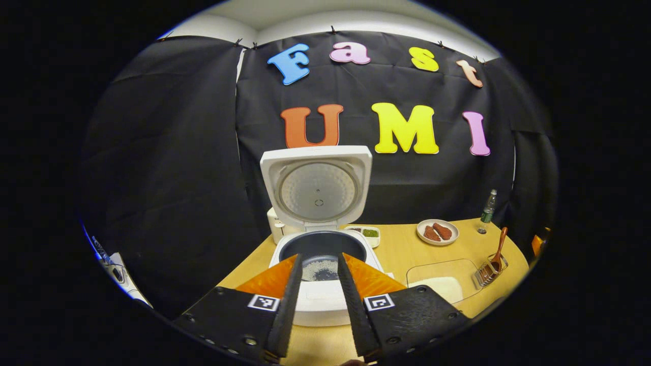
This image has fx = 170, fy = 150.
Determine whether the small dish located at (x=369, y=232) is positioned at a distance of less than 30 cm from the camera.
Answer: Nope.
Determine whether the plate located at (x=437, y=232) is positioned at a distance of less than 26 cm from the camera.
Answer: Nope.
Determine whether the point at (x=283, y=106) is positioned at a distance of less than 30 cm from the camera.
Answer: Nope.
